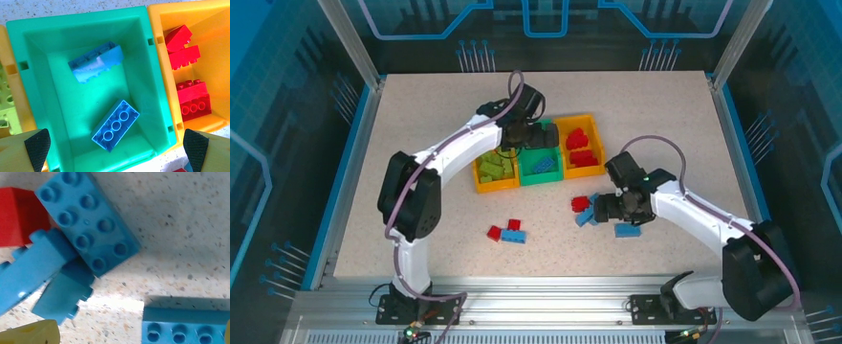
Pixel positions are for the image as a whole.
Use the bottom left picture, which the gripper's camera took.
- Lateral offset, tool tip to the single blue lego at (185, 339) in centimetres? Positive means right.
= +2.8
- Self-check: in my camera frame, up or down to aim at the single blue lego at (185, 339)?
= down
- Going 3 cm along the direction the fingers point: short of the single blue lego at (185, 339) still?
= no
